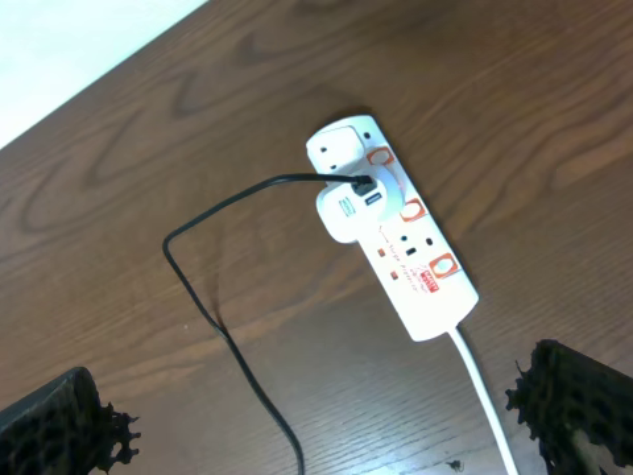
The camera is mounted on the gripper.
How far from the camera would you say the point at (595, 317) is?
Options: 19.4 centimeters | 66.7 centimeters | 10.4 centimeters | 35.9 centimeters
35.9 centimeters

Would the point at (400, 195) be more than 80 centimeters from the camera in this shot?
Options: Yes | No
No

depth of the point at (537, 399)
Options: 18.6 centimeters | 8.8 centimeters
8.8 centimeters

